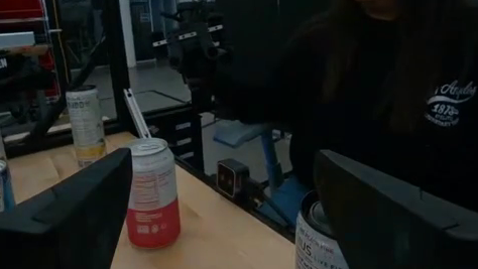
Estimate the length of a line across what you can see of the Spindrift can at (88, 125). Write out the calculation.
Physical size: about 5.4 cm
Opposite edges: (72, 128), (102, 123)
Size in pixels = sqrt((102 - 72)^2 + (128 - 123)^2) = 30 px
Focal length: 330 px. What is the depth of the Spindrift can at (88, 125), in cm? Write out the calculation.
Distance = focal length * physical size / size in pixels = 330 * 5.4 / 30 = 59.4 cm
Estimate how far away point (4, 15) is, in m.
3.70
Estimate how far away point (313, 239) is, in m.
0.17
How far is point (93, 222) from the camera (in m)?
0.07
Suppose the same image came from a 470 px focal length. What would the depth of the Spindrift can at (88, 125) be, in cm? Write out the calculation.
Distance = focal length * physical size / size in pixels = 470 * 5.4 / 30 = 84.6 cm
